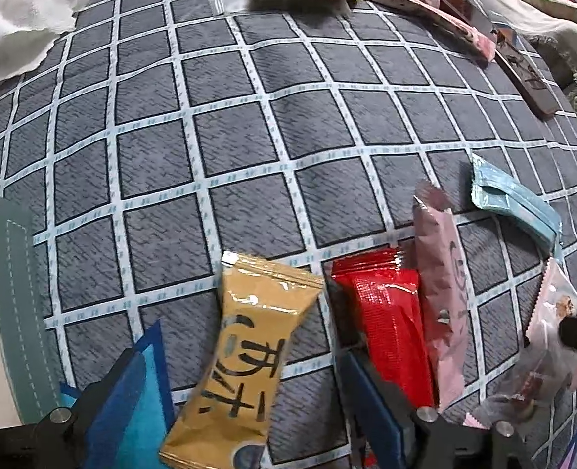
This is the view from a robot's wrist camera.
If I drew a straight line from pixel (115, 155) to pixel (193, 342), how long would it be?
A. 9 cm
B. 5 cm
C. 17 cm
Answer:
A
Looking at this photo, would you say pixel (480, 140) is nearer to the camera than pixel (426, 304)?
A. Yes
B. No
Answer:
B
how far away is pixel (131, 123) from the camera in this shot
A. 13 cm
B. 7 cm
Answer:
A
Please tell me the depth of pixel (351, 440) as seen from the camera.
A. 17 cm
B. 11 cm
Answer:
B
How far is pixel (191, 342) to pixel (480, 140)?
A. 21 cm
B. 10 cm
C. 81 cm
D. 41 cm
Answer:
A
